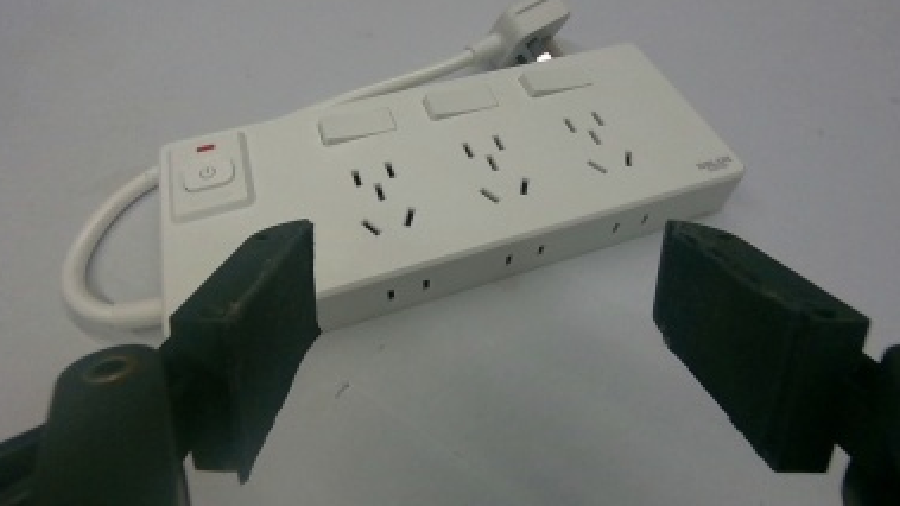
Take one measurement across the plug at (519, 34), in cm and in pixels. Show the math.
Actual size: about 4.2 cm
Opposite edges: (489, 49), (569, 12)
Apparent size = sqrt((569 - 489)^2 + (49 - 12)^2) = 88 px
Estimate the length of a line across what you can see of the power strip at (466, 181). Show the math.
Actual size: about 21.1 cm
Opposite edges: (163, 258), (705, 122)
Apparent size = sqrt((705 - 163)^2 + (258 - 122)^2) = 559 px
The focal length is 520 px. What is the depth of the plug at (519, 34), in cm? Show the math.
Depth = focal length * actual size / apparent size = 520 * 4.2 / 88 = 24.8 cm
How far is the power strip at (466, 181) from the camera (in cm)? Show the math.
Depth = focal length * actual size / apparent size = 520 * 21.1 / 559 = 19.6 cm
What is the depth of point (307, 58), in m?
0.273
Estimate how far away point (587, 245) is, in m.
0.197
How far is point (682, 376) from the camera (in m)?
0.173
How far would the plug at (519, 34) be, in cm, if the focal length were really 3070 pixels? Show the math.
Depth = focal length * actual size / apparent size = 3070 * 4.2 / 88 = 146.5 cm
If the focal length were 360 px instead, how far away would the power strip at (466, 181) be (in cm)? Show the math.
Depth = focal length * actual size / apparent size = 360 * 21.1 / 559 = 13.6 cm
